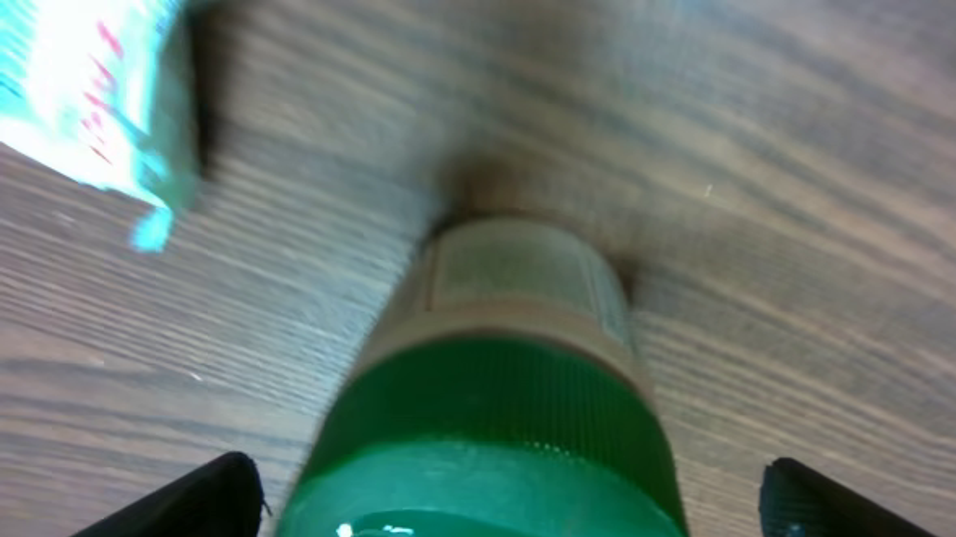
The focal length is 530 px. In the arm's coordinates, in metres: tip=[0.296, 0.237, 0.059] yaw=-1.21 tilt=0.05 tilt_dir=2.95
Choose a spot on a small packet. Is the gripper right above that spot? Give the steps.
Small packet: at (94, 57)
Where the gripper would land: (521, 308)
Gap right in the image ≈ -0.081 m
Gap up in the image ≈ 0.068 m
Image right, in the arm's axes = (cos(yaw), sin(yaw)) = (cos(-1.21), sin(-1.21)) = (0.353, -0.936)
Image up, in the arm's axes = (-sin(yaw), cos(yaw)) = (0.936, 0.353)
Move = gap right × image right + gap up × image up = -0.081 × (0.353, -0.936) + 0.068 × (0.936, 0.353) = (0.035, 0.100) m
Goal = tip + move = (0.296, 0.237) + (0.035, 0.100) = (0.331, 0.337) m
Distance to move = √(0.035² + 0.100²) = 0.106 m
Lined up (within 0.02 m)? 0.106 ≥ 0.02, so no
